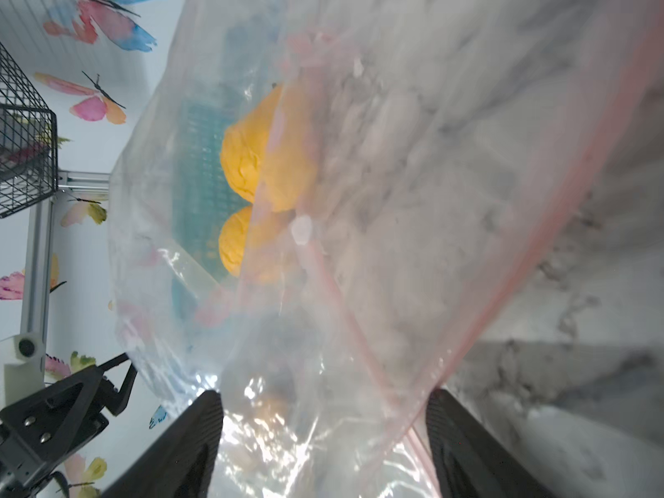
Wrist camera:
For this photo, is the point at (260, 182) or the point at (51, 98) closer to the camera?

point at (260, 182)

Could you estimate how far the point at (418, 394) is from the camera in inches? Digits only.

4.7

the depth at the point at (116, 101) in inches? Digits only.

16.6

quick q: the point at (105, 285) under 10 inches from the cam? (yes/no)

No

How far from the camera would you say the point at (539, 64) is in inches? Digits only.

3.1

Find the distance between the point at (87, 398) and the camera. (in inches) Digits only.

10.9

how far is it the point at (116, 101) to the point at (105, 285)
(in inches) Digits only.

14.8

